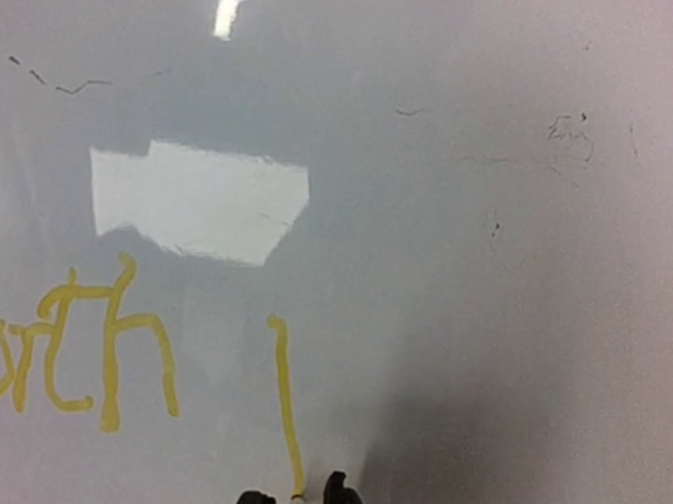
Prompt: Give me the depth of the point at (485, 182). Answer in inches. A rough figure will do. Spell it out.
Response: Five inches

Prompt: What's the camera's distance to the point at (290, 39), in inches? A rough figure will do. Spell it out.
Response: Five inches

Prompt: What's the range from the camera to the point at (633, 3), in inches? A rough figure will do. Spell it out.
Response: Five inches

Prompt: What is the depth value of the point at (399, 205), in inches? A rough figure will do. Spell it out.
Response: Five inches

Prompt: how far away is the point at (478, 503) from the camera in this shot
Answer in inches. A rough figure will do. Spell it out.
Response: Five inches

